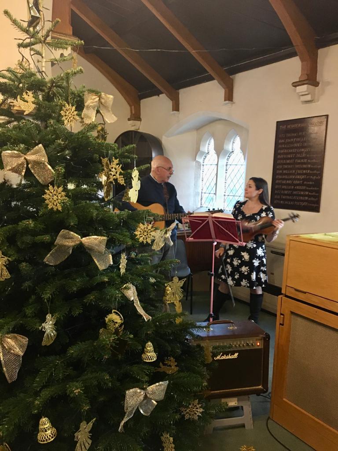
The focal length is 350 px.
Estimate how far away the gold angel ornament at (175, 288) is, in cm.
152.7
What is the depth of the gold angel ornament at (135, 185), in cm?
140.5
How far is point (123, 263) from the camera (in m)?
1.280
